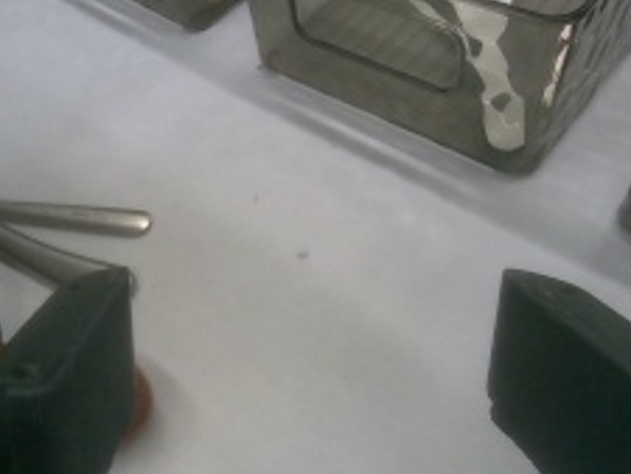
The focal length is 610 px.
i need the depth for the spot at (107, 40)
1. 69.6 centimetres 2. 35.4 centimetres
2.

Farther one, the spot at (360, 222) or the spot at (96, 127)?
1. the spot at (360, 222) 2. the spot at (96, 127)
2.

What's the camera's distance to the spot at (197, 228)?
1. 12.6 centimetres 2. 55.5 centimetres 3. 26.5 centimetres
3.

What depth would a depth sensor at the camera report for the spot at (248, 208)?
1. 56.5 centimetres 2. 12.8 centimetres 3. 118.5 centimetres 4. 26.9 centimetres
4.

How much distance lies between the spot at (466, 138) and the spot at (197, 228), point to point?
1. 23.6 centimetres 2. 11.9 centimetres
2.

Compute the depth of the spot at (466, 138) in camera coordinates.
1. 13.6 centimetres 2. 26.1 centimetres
2.

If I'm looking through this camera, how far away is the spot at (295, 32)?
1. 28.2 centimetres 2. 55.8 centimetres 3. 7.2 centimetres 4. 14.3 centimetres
1.

